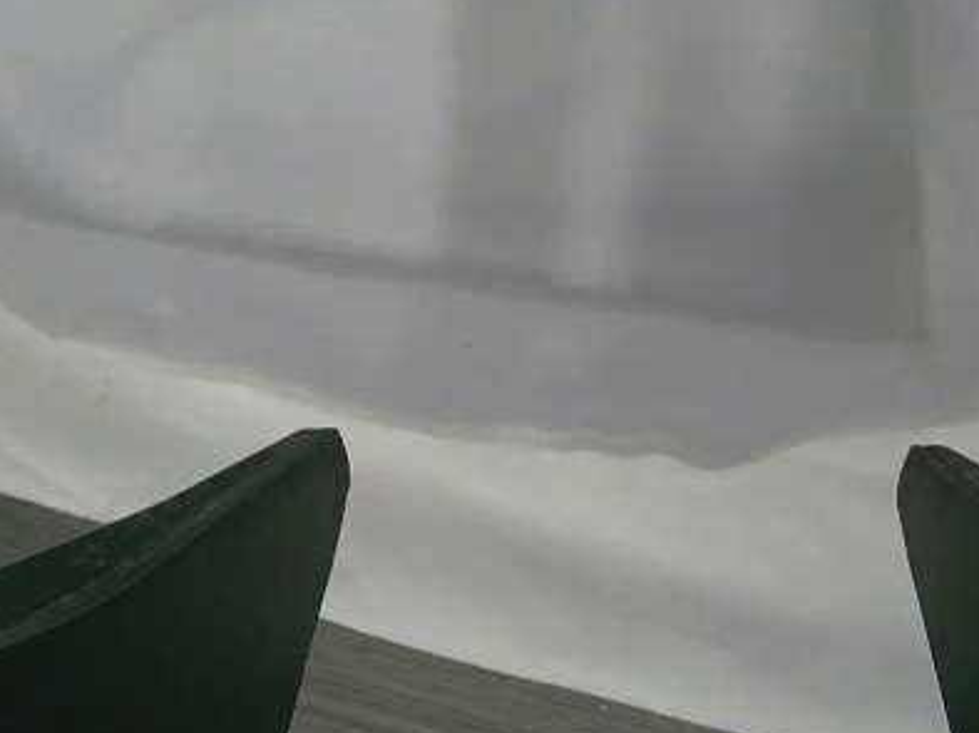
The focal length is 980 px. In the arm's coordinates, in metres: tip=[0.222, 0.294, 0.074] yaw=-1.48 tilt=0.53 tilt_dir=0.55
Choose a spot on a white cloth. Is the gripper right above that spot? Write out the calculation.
White cloth: at (657, 137)
Going straight down, the gripper lands at: (693, 326)
Gap right in the image ≈ -0.008 m
Gap up in the image ≈ 0.039 m
Image right, in the arm's axes = (cos(yaw), sin(yaw)) = (cos(-1.48), sin(-1.48)) = (0.091, -0.996)
Image up, in the arm's axes = (-sin(yaw), cos(yaw)) = (0.996, 0.091)
Move = gap right * image right + gap up * image up = -0.008 * (0.091, -0.996) + 0.039 * (0.996, 0.091) = (0.038, 0.012) m
New position = tip + move = (0.222, 0.294) + (0.038, 0.012) = (0.260, 0.306) m
Distance to move = sqrt(0.038^2 + 0.012^2) = 0.040 m
Lined up (within 0.02 m)? 0.040 >= 0.02, so no
